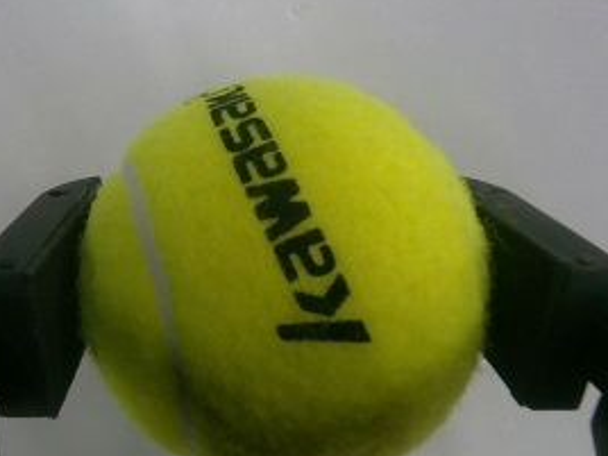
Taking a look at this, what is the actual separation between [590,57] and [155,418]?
0.499 ft

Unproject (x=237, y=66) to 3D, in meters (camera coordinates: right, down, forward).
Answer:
(-0.019, -0.046, 0.139)

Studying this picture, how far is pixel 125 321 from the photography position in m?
0.068

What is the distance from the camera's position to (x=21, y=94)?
0.430ft

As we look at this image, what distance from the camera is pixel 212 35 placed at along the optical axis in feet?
0.449

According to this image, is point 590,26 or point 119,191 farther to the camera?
point 590,26

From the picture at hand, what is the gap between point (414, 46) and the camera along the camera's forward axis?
0.476 ft

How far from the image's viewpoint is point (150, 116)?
13.7 cm

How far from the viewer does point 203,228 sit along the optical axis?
0.067m

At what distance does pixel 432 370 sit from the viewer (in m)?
0.068

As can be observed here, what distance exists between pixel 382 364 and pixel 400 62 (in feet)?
0.343

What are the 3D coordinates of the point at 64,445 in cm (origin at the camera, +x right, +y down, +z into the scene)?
(-7.3, 6.7, 14.3)

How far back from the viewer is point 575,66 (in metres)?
0.152

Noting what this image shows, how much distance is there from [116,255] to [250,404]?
0.029m

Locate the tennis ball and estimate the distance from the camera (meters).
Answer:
[282, 282], 0.064 meters

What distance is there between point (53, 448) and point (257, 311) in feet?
0.397

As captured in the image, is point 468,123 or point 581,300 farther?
point 468,123
